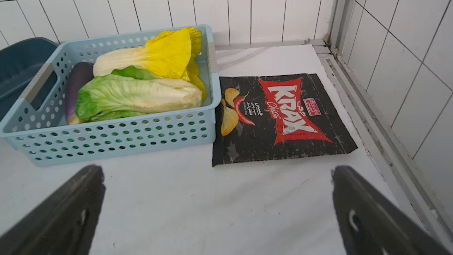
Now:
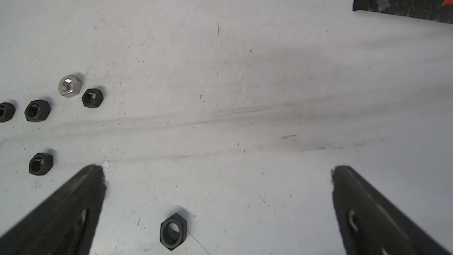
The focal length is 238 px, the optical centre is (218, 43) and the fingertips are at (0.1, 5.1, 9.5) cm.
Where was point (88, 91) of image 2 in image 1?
out of view
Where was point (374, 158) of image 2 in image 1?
out of view
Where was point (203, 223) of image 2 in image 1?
out of view
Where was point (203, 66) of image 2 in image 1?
out of view
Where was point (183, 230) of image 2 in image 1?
out of view
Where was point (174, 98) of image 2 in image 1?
out of view
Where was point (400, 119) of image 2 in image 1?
out of view
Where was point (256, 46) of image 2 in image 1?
[121, 236]
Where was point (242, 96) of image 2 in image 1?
out of view
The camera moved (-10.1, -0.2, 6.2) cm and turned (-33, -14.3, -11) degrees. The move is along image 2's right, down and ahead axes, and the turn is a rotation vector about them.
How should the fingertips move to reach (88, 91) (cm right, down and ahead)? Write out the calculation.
In image 1: out of view, so can't triangulate
Depth ~ 29.6 cm
Right of the camera ~ -16.2 cm
Down from the camera ~ 5.6 cm
Offset = (right, down, depth) - fingertips = (-16.2, 5.6, 29.6) - (0.1, 5.1, 9.5) = (-16.3, 0.5, 20.1) cm
Is that point where the fingertips would close? no
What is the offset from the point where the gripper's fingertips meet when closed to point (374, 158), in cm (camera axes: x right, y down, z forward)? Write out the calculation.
In image 1: out of view, so can't triangulate
Depth ~ 23.6 cm
Right of the camera ~ 15.5 cm
Down from the camera ~ 10.6 cm
Offset = (right, down, depth) - fingertips = (15.5, 10.6, 23.6) - (0.1, 5.1, 9.5) = (15.4, 5.5, 14.1) cm
Is that point where the fingertips would close? no
